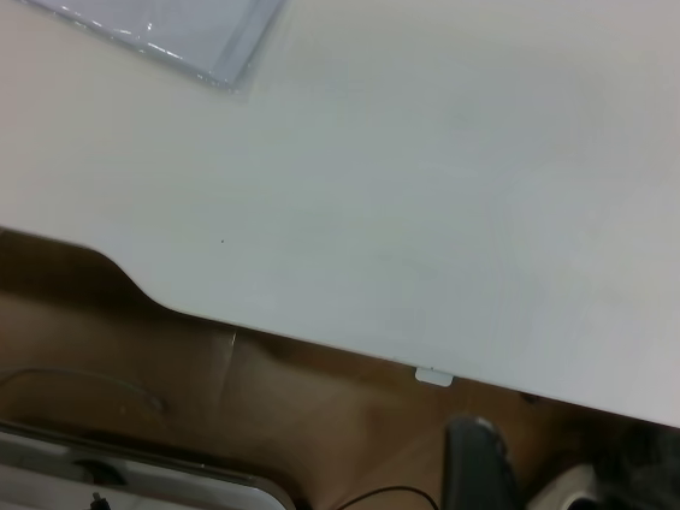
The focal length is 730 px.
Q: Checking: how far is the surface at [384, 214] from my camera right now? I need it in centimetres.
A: Relative to the camera, the surface at [384, 214] sits at a depth of 43.8 cm.
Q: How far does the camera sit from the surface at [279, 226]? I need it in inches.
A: The camera sees the surface at [279, 226] at a depth of 17.1 in.
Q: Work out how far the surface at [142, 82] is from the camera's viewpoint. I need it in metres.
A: The camera sees the surface at [142, 82] at a depth of 0.441 m.
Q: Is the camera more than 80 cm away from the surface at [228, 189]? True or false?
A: False
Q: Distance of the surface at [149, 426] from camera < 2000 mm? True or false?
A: True
